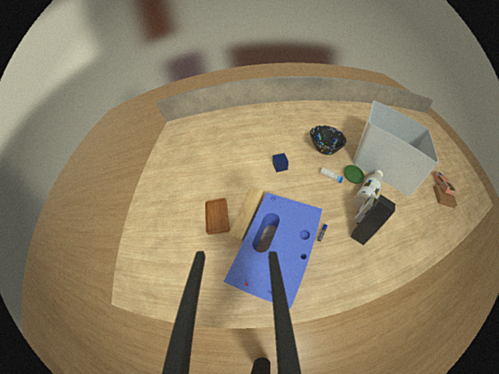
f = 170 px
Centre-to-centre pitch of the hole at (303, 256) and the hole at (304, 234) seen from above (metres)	0.044 meters
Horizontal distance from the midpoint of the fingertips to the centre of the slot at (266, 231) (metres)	0.095 meters
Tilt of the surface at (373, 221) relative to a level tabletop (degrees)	76 degrees
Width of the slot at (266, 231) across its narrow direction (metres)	0.034 meters
